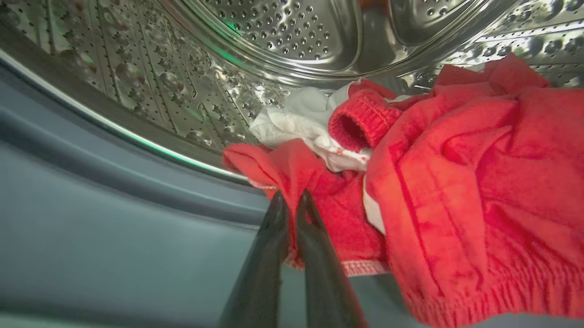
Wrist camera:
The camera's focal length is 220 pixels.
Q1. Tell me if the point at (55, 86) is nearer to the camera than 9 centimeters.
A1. No.

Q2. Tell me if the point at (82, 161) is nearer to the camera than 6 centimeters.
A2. No.

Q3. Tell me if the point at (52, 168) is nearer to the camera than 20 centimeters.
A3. Yes.

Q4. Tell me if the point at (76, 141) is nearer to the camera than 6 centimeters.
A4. No.

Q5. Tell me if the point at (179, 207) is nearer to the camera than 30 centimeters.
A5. Yes.

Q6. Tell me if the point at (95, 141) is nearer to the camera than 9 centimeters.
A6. No.

